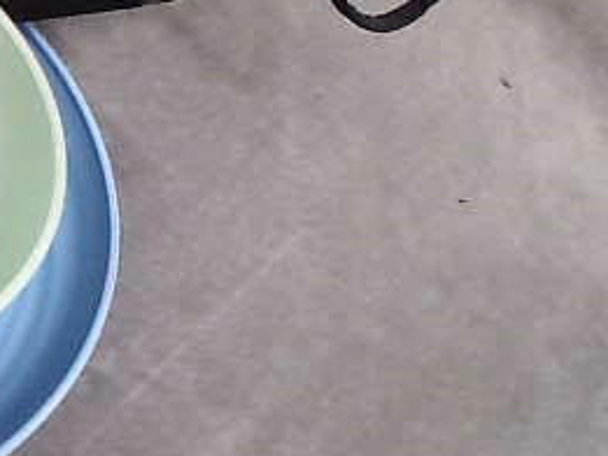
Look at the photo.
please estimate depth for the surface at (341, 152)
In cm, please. 41.0 cm.
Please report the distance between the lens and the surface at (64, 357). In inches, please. That's 11.1 in.
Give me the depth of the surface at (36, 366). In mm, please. Somewhere near 281 mm.
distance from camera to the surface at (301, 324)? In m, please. The surface at (301, 324) sits about 0.359 m away.
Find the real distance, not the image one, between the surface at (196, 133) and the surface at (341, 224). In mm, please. 62 mm or so.
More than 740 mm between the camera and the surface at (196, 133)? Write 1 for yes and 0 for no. 0
